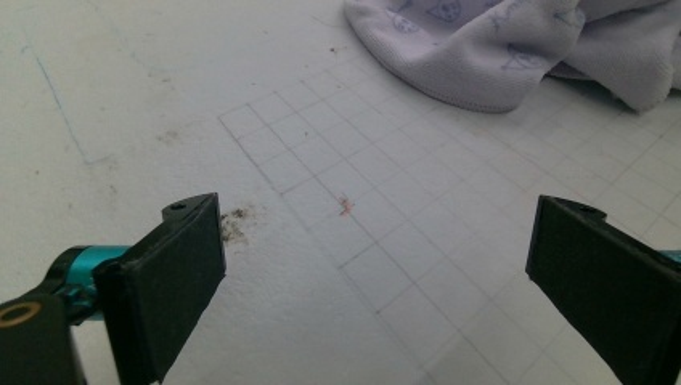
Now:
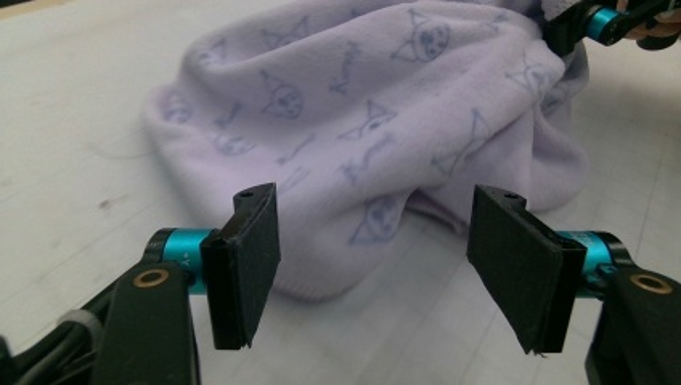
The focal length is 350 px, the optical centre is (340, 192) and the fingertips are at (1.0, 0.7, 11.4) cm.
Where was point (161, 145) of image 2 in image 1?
[353, 20]
